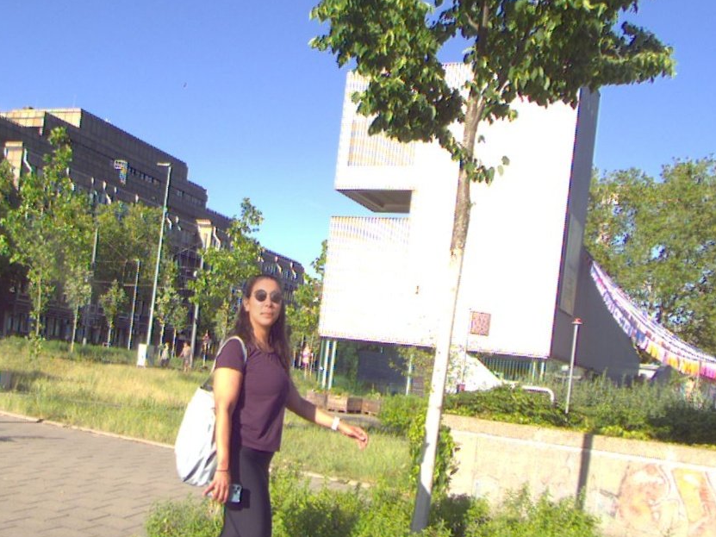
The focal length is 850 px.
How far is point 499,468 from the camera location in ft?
29.4

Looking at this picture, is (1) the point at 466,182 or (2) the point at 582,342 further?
(2) the point at 582,342

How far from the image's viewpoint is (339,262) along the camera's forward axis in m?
36.3

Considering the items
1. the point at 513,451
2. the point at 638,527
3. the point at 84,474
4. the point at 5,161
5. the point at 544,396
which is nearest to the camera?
the point at 84,474

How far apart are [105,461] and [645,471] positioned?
17.9 ft

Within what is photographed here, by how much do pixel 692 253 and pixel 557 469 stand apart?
72262 mm

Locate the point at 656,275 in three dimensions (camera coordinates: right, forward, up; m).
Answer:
(22.93, 70.39, -0.83)

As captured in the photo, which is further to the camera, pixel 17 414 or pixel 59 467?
pixel 17 414

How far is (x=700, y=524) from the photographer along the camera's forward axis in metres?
8.24

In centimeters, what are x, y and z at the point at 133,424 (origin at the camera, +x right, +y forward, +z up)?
(-313, 1144, -208)

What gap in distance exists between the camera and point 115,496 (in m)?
7.03

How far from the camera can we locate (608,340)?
154 feet

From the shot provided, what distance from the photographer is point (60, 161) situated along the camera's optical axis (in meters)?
26.0

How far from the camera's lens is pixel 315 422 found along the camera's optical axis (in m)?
4.13

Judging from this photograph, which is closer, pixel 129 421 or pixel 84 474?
pixel 84 474

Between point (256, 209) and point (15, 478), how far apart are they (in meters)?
32.0

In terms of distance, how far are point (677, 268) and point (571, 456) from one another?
73.2m

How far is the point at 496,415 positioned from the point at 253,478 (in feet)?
20.9

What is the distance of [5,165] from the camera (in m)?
77.5

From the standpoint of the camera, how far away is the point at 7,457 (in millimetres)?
8142

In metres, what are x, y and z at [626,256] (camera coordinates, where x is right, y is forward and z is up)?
(23.08, 78.59, 0.70)

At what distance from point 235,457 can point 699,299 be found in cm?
7039

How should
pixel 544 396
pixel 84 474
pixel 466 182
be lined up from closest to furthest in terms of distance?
pixel 466 182 → pixel 84 474 → pixel 544 396
